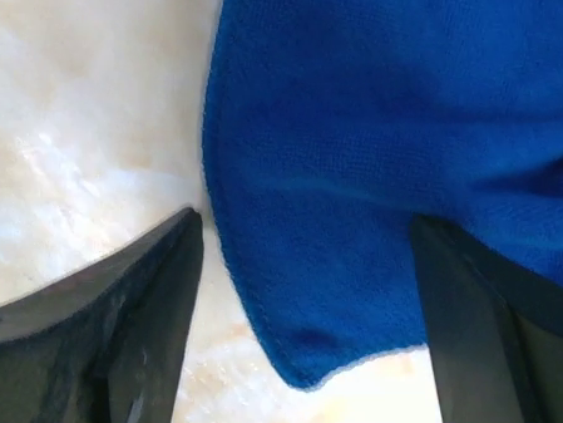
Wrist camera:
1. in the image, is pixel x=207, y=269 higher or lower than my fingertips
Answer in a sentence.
Pixel x=207, y=269 is lower in the image.
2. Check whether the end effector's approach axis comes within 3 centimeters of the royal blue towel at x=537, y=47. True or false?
false
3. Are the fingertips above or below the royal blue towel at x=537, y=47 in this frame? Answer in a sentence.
In the frame, the fingertips are below the royal blue towel at x=537, y=47.
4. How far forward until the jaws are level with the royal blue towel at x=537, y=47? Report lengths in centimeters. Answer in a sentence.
Along where the gripper points, the separation between its tips and the royal blue towel at x=537, y=47 is 2.1 centimeters.
